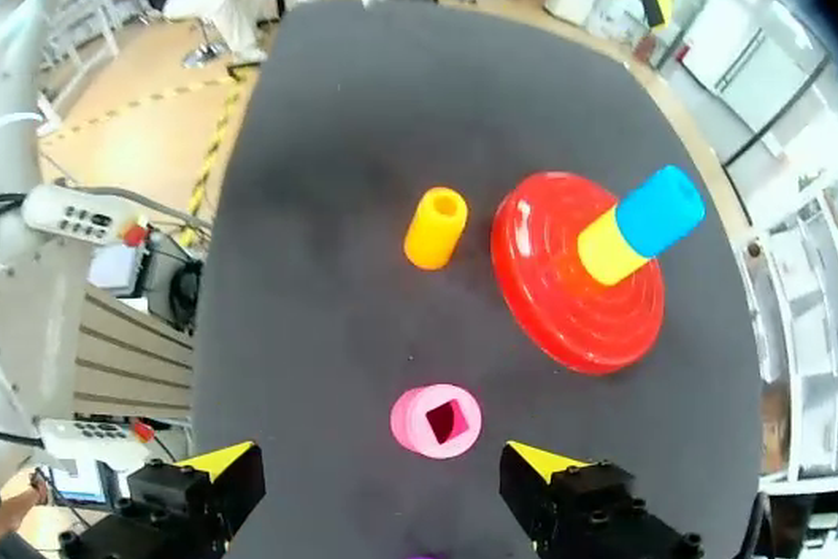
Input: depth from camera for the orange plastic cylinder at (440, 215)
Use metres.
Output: 0.178 metres
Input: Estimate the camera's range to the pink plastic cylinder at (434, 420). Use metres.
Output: 0.155 metres
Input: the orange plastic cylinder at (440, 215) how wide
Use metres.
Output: 0.028 metres
